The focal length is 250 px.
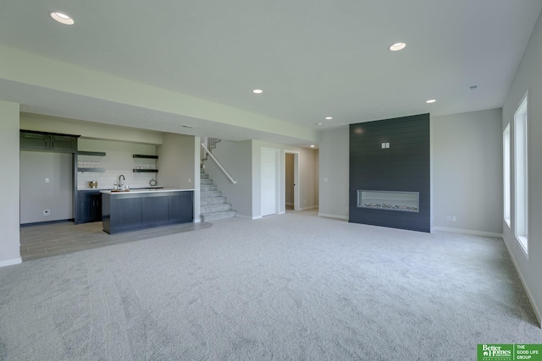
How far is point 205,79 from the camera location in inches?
142

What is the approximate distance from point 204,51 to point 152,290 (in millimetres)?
2733

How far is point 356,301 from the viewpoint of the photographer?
8.24 ft

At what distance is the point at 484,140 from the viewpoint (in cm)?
534

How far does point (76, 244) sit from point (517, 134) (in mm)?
7327

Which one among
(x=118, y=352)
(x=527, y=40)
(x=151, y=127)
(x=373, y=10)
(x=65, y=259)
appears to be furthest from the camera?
(x=151, y=127)

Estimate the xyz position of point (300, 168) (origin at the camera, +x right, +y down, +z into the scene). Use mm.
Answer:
(1068, -433, 9172)

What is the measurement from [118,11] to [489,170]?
6.82m

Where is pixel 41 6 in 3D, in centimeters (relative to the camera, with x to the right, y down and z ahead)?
(-190, -144, 208)

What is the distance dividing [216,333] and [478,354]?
1919mm

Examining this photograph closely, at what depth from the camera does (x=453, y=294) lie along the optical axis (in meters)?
2.66

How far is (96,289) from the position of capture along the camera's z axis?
2.80 m

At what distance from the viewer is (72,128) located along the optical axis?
6.71 meters

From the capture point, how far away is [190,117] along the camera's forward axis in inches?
178

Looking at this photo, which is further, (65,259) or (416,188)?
(416,188)

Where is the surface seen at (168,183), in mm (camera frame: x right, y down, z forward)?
(-3316, 110, 8156)

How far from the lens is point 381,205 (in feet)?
21.1

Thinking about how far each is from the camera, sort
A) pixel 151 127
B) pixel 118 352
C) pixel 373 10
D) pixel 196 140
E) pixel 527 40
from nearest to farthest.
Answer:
pixel 118 352, pixel 373 10, pixel 527 40, pixel 151 127, pixel 196 140

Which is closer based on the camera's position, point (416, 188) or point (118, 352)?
point (118, 352)

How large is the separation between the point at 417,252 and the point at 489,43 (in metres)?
3.03

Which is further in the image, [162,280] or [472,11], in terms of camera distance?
[162,280]

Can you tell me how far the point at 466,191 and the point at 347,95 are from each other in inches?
144

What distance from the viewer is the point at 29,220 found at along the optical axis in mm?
6309
